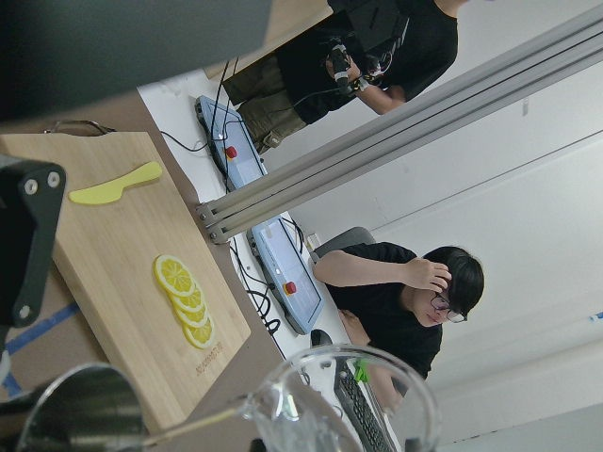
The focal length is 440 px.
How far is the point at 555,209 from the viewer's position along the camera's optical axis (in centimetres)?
237.0

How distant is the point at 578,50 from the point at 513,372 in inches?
86.70

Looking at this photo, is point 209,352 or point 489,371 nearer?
point 209,352

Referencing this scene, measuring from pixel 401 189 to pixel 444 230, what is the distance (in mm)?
341

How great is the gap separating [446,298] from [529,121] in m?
1.490

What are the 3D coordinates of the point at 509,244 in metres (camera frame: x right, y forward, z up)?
(1.170, 2.468, -0.112)

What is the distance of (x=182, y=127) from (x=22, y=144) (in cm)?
59.0

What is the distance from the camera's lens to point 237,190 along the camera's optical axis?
2.127 ft

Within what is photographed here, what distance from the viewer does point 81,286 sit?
0.407 metres

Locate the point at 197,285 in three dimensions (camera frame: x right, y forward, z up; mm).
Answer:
(-133, 550, -77)

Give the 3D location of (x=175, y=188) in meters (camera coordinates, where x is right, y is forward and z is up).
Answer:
(-0.180, 0.618, 0.051)

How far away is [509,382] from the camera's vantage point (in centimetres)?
226.8

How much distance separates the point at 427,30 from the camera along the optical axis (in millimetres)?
1476

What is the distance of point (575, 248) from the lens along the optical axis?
240.0 cm

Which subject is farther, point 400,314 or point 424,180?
point 424,180

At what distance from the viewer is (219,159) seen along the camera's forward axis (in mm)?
1048

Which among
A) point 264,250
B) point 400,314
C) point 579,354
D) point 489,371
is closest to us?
point 264,250

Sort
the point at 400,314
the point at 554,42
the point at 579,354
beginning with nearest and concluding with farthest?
the point at 554,42
the point at 400,314
the point at 579,354

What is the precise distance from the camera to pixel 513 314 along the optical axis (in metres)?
2.561

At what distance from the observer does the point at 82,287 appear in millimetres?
407

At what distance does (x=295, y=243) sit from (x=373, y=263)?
0.241 meters

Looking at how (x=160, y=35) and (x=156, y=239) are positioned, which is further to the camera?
(x=156, y=239)

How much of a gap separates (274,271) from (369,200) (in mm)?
1620
